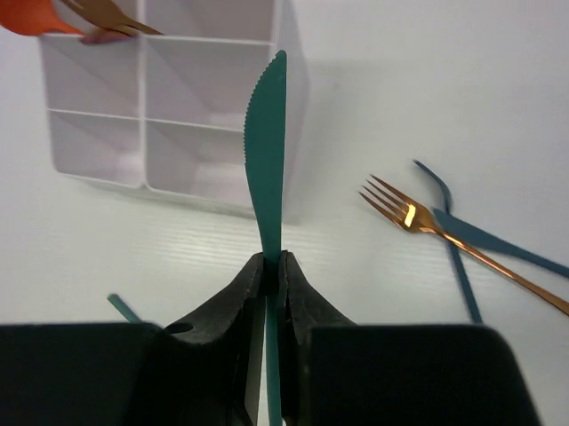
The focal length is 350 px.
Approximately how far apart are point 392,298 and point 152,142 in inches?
8.64

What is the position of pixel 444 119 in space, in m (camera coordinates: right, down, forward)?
(0.132, -0.080, 0.291)

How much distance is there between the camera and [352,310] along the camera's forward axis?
28.2 cm

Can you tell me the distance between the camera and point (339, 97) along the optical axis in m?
0.317

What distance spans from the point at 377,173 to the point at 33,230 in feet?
1.176

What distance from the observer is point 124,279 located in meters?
0.335

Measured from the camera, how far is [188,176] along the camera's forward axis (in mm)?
317

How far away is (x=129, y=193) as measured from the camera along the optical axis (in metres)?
0.339

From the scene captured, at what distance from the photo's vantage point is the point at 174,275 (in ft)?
1.060

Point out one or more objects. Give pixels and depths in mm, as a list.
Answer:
- teal knife (267, 151): 126 mm

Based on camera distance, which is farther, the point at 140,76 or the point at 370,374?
the point at 140,76

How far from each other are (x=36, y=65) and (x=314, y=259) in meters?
0.406

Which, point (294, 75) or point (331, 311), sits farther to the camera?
point (294, 75)

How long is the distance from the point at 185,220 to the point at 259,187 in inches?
8.62

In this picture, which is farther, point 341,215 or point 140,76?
point 341,215

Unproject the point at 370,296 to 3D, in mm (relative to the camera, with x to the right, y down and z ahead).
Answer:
(67, 65, 280)

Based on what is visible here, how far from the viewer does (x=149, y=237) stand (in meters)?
0.336

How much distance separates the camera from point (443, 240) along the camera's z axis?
27.5cm
